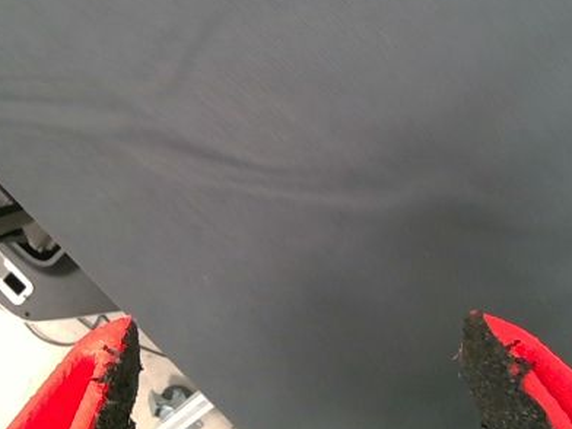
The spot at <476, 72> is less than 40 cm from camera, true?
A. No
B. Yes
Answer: B
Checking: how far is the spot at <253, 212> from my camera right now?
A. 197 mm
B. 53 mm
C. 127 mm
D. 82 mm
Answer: A
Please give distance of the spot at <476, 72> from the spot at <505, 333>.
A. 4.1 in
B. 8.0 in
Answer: A
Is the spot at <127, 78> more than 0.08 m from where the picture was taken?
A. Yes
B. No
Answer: A
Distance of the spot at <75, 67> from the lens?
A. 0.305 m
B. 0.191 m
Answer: B
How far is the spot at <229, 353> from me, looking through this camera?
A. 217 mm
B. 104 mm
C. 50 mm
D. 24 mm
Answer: A
